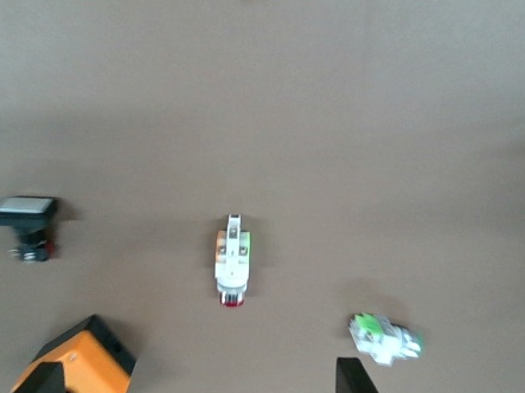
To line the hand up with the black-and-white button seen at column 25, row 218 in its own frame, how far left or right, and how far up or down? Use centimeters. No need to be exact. Move the gripper 17 centimetres left and 2 centimetres up.
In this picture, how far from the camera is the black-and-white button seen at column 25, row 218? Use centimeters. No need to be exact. Estimated at 40 centimetres.
